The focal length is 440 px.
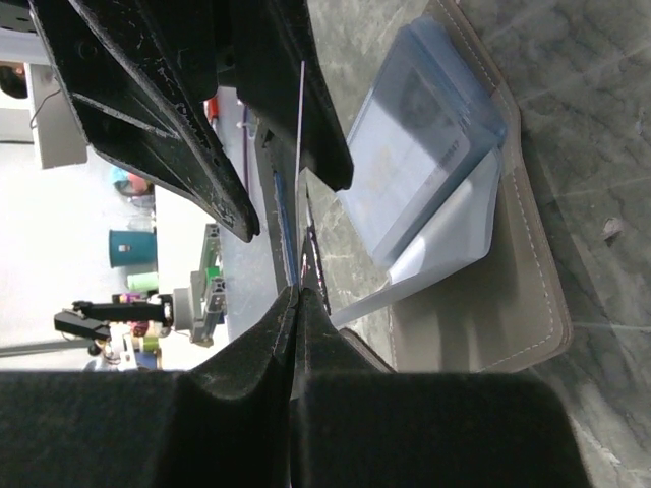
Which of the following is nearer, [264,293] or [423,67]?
[423,67]

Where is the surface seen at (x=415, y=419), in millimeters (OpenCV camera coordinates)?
(6, 12, 31)

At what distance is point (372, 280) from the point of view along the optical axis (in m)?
0.268

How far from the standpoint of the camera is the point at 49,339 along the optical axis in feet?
8.282

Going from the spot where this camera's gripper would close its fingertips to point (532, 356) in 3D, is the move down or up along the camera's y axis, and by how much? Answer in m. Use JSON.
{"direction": "down", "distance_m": 0.018}

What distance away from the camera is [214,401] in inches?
1.62

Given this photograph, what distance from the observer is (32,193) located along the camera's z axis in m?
2.719

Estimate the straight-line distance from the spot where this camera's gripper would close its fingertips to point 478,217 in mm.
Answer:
67

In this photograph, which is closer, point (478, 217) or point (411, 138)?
point (478, 217)

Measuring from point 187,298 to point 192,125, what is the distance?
3.423 ft

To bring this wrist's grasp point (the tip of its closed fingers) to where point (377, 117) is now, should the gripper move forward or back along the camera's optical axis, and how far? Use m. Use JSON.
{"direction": "forward", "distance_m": 0.048}

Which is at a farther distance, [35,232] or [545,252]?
[35,232]

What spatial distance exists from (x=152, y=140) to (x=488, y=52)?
0.132 metres

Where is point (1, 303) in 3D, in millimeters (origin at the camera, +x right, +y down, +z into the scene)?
(-1875, 344, 2495)

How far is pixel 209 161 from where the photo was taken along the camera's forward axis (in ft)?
0.441

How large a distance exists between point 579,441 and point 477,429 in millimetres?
136

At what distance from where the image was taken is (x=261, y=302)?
0.538 meters

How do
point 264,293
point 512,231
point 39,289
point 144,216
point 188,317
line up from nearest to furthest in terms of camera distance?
point 512,231
point 264,293
point 188,317
point 39,289
point 144,216

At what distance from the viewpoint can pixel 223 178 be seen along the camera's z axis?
0.134m

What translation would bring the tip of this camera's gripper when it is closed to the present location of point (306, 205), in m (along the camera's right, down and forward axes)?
(-0.008, -0.051, 0.229)

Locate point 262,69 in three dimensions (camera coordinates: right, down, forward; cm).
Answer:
(-2.3, -6.4, 16.0)

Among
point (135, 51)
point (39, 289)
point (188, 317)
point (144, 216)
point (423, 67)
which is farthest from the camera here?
point (144, 216)

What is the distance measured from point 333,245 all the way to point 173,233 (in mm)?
2740

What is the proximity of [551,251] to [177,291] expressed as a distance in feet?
3.531

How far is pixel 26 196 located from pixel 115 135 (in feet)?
10.229

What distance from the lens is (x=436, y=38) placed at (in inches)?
6.93

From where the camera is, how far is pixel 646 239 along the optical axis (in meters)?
0.117
